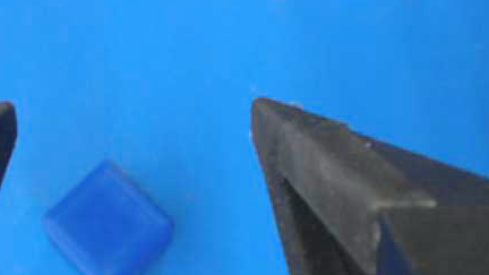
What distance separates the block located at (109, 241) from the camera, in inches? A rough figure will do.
11 in.
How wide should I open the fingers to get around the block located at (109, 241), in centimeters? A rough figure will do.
4 cm.
